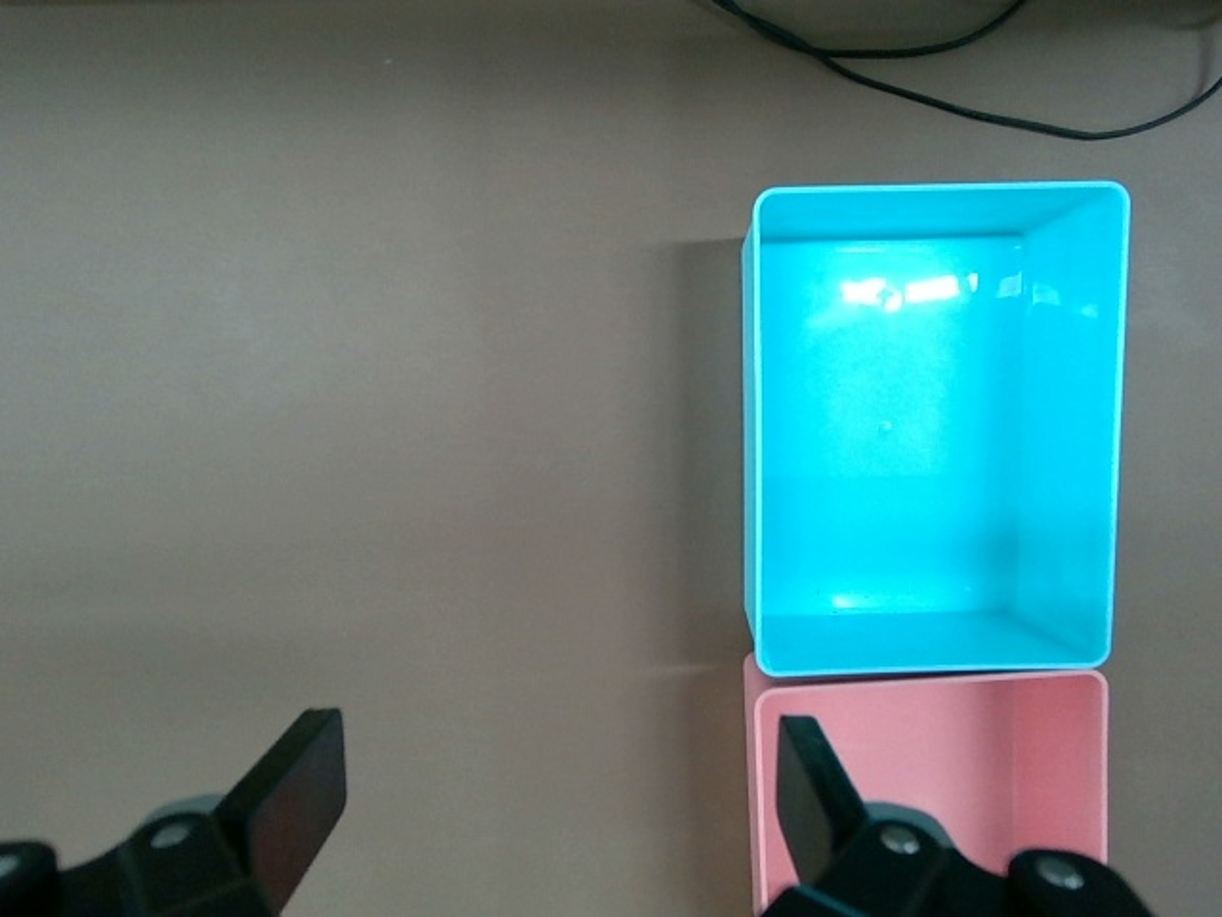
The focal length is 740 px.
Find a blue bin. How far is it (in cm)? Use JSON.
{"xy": [936, 325], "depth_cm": 57.4}
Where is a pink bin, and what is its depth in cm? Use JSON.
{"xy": [999, 755], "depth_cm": 60.0}
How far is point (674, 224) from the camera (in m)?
0.570
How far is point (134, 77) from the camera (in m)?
0.561
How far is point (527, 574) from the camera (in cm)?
59.5
